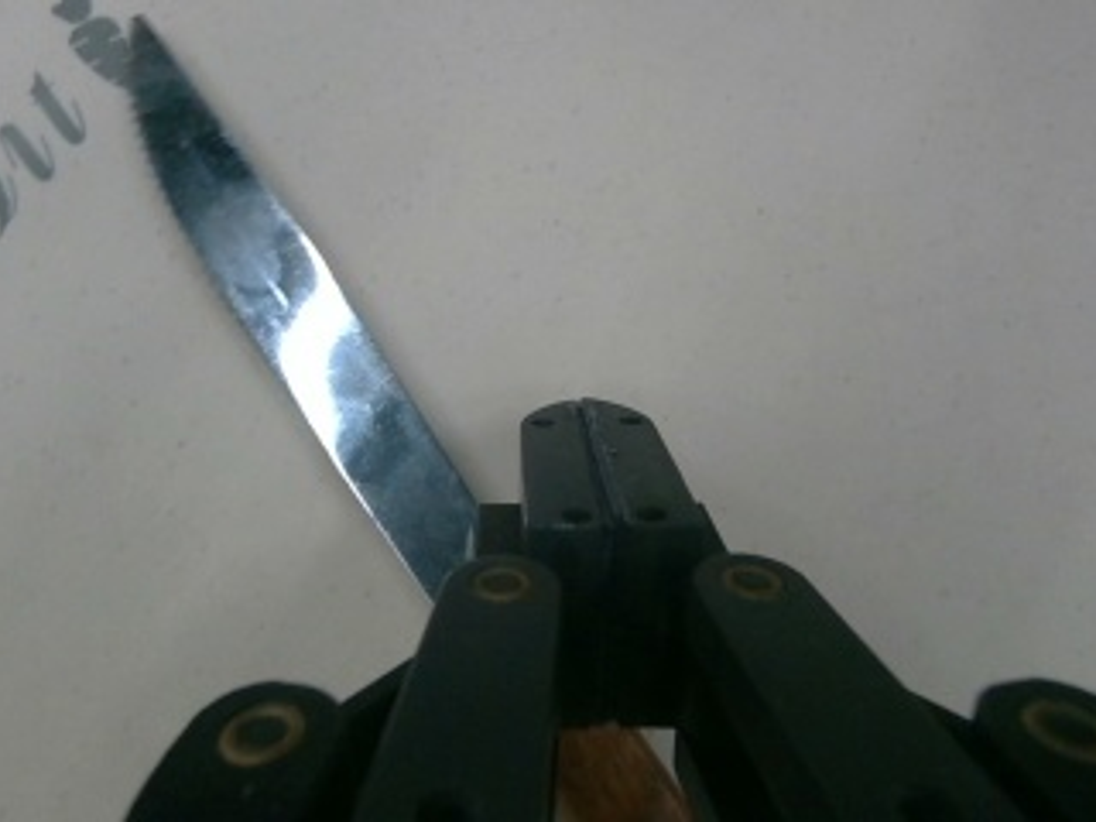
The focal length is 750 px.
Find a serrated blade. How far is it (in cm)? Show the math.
Position in the image: (265, 265)
Opposite edges: (249, 331), (332, 275)
Span in pixels = sqrt((332 - 249)**2 + (331 - 275)**2) = 100 px
True span ~ 1.6 cm
Depth = focal length * true span / span in pixels = 750 * 1.6 / 100 = 12.0 cm
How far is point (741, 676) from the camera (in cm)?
6.1
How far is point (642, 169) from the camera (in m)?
0.129
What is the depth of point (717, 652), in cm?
6.6
